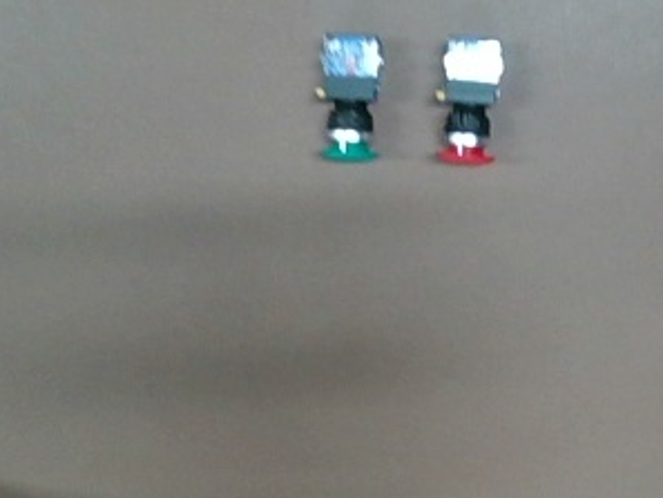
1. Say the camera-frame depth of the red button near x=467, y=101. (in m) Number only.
0.545
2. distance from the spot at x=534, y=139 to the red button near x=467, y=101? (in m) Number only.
0.057
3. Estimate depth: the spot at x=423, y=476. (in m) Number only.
0.629
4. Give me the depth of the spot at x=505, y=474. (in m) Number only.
0.619
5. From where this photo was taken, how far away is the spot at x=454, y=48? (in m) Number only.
0.546
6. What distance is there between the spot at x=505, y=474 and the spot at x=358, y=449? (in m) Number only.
0.110
